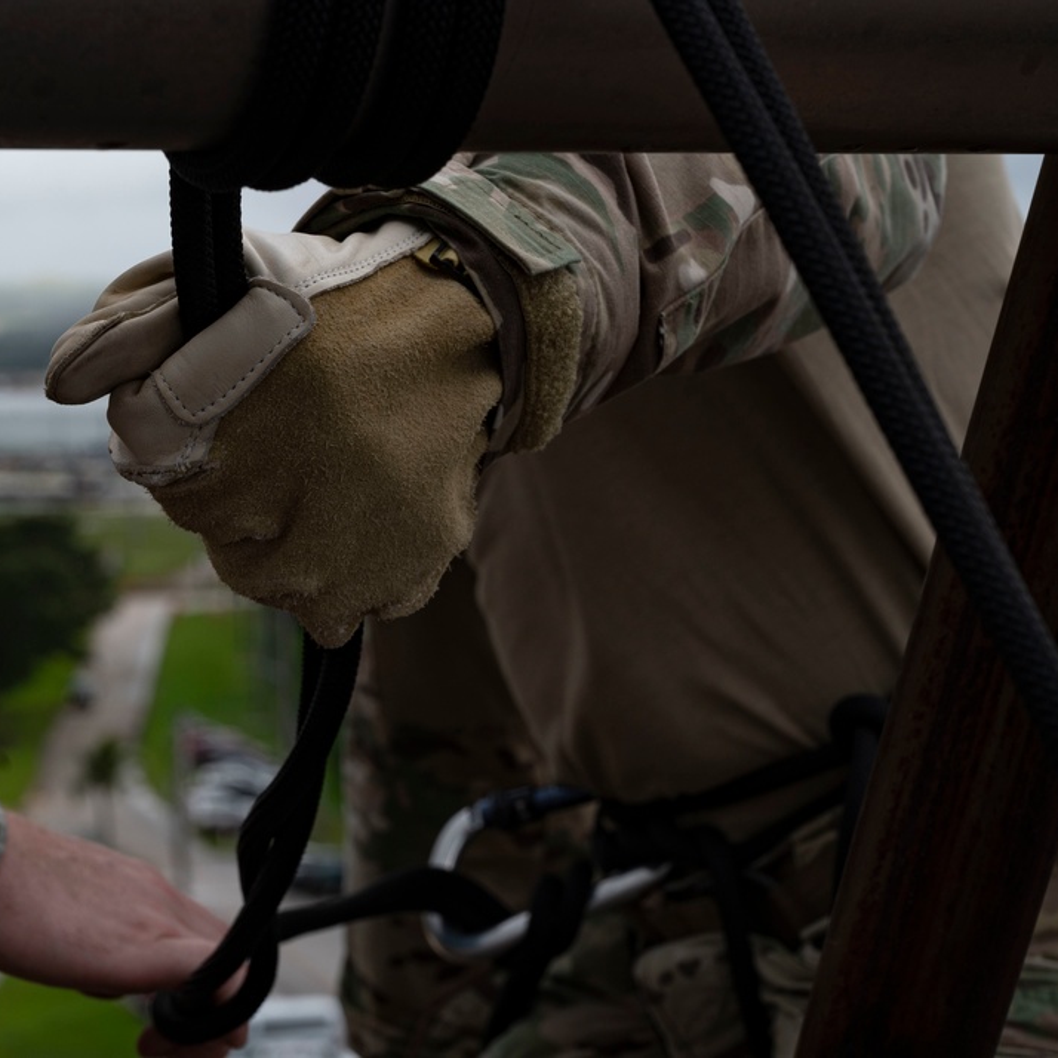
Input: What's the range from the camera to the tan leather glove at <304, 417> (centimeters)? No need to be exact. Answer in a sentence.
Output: From the viewpoint of this photo, the tan leather glove at <304, 417> is 68 centimeters away.
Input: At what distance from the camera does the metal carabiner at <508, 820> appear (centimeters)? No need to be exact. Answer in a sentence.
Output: In camera coordinates, the metal carabiner at <508, 820> has a depth of 114 centimeters.
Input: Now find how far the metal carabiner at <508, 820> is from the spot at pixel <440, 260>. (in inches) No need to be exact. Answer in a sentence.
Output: The distance separating the spot at pixel <440, 260> and the metal carabiner at <508, 820> is roughly 20 inches.
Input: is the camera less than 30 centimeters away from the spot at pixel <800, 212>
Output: no
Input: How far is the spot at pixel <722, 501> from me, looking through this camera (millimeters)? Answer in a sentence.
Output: The spot at pixel <722, 501> has a depth from the camera of 973 millimeters.
